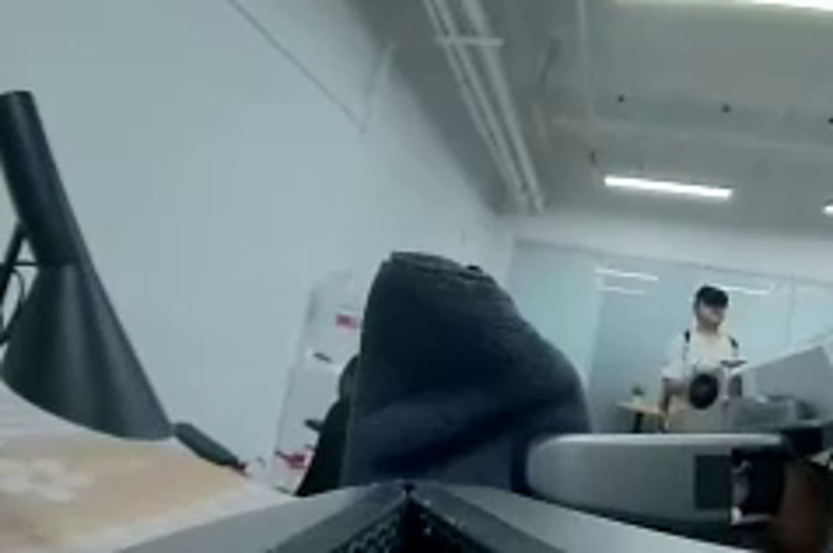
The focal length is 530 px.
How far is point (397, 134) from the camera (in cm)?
339.3
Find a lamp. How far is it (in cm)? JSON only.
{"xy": [75, 362], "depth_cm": 36.5}
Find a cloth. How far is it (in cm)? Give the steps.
Pixel: (456, 393)
Edges: (360, 370), (574, 375)
Span in pixels = √((574 − 360)² + (375 − 370)²) = 214 px
Real span ≈ 7.5 cm
Distance from the camera = focal length × real span / span in pixels = 530 × 7.5 / 214 = 18.6 cm
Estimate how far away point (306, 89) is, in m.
2.378
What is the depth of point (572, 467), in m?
0.166
